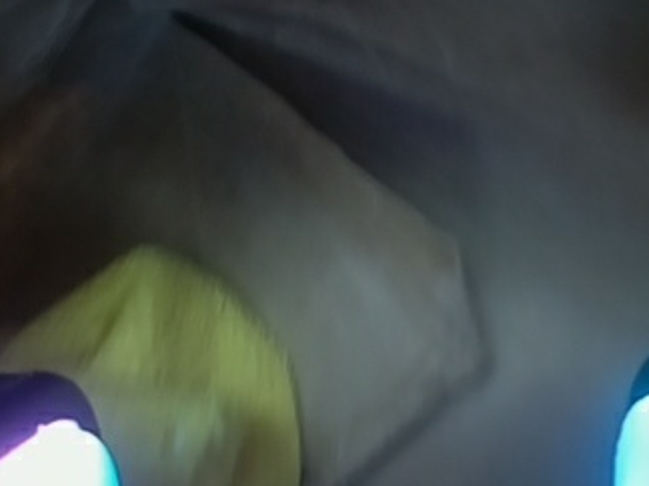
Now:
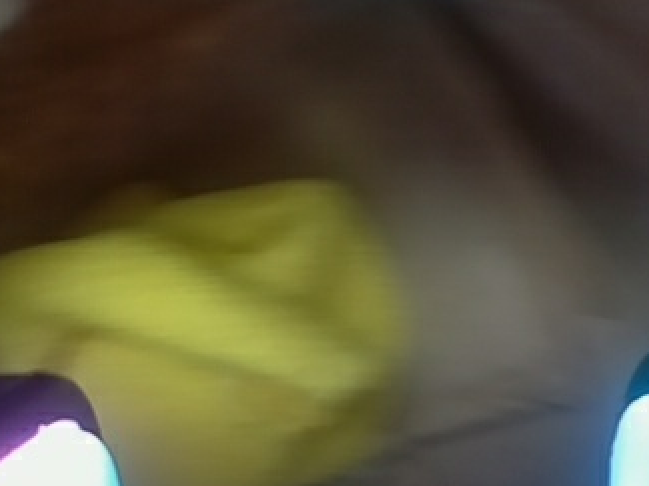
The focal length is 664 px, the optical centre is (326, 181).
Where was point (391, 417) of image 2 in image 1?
[305, 471]
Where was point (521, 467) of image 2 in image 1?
[454, 469]
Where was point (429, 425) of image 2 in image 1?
[345, 463]
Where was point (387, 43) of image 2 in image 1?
[173, 103]
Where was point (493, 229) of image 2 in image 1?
[331, 238]
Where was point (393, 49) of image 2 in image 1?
[180, 106]
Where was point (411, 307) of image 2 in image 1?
[284, 349]
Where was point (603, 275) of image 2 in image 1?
[451, 239]
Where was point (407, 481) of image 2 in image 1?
out of view
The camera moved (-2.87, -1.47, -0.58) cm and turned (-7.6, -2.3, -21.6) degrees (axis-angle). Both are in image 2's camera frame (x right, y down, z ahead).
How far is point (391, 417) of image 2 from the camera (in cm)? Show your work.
Same point in image 1: (305, 471)
Lens distortion: small
With the camera's turn undone = (305, 471) rotated by (7.6, 2.3, 21.6) degrees = (247, 351)
Disparity in x = 247 − 391 = -144 px
Pixels from centre = 247 − 326 = -79 px
Depth = (focal length × move right − pixels from centre × move ahead) ÷ disparity = (664 × (-2.87) − (-79) × (-0.58)) ÷ (-144) = (-1905.68 − 45.82) ÷ (-144) = -1951.5 ÷ (-144) = 13.6 cm
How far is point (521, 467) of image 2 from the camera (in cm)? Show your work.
Same point in image 1: (454, 469)
Lens distortion: small
With the camera's turn undone = (454, 469) rotated by (7.6, 2.3, 21.6) degrees = (380, 402)
Disparity in x = 380 − 521 = -141 px
Pixels from centre = 380 − 326 = 54 px
Depth = (focal length × move right − pixels from centre × move ahead) ÷ disparity = (664 × (-2.87) − 54 × (-0.58)) ÷ (-141) = (-1905.68 − (-31.32)) ÷ (-141) = -1874.36 ÷ (-141) = 13.3 cm
